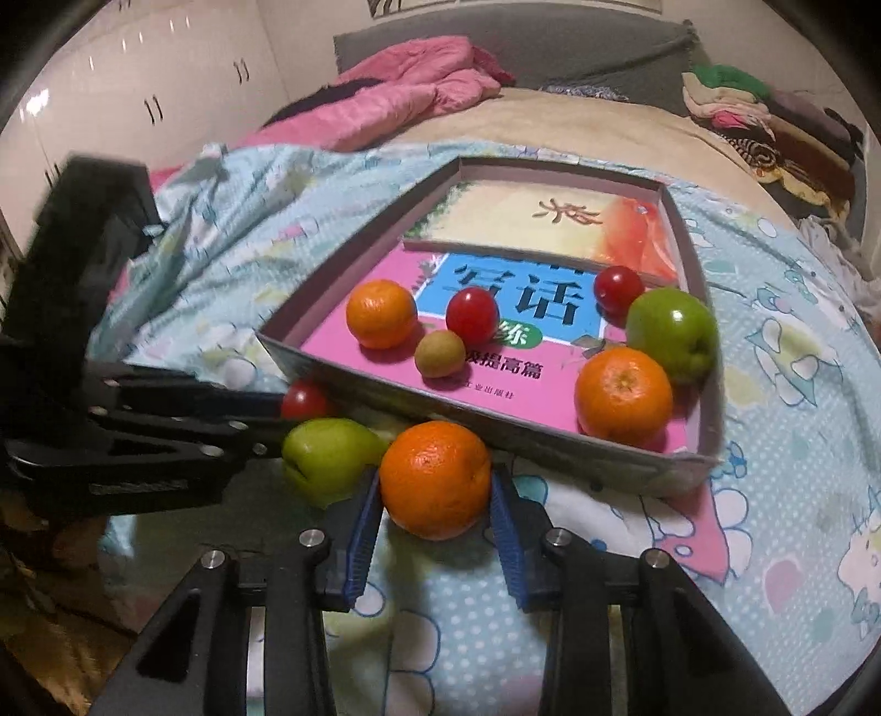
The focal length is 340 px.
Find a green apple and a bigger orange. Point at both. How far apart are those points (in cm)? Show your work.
Green apple: at (671, 326), depth ≈ 11.1 cm
Bigger orange: at (435, 468), depth ≈ 10.0 cm
Offset across the image ≈ 10.7 cm
Depth offset = 11.1 − 10.0 = 1.1 cm
Straight-line distance = √(offset across the image² + depth offset²) = √(10.7² + 1.1²) = 10.8 cm
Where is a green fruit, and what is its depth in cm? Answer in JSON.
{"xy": [325, 453], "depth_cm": 12.4}
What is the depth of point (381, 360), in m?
0.177
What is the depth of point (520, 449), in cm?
12.7
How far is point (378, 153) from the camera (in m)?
0.402
